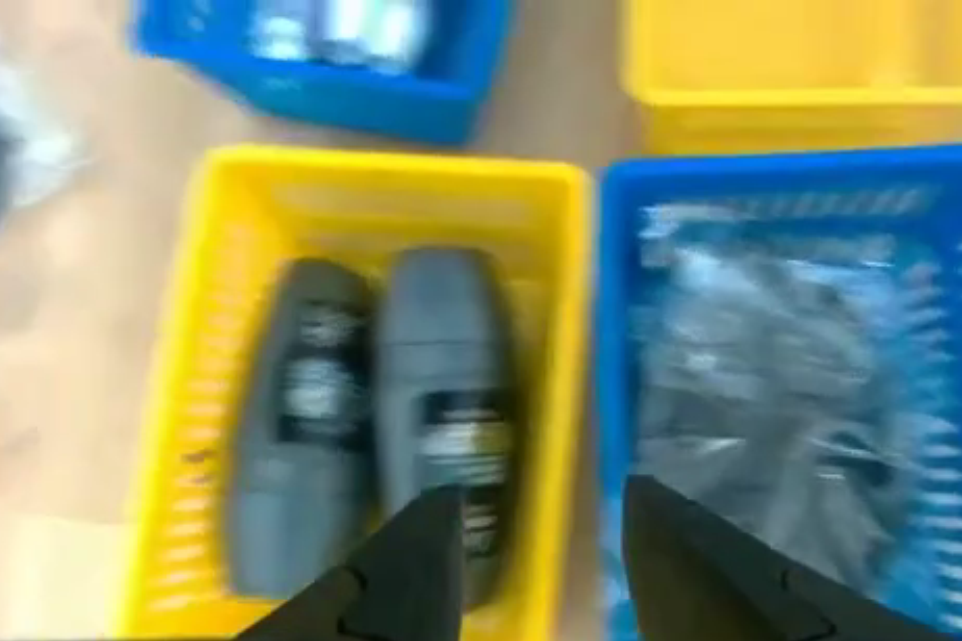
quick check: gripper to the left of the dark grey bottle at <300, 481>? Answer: Nope
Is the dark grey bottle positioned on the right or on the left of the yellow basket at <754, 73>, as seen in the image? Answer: left
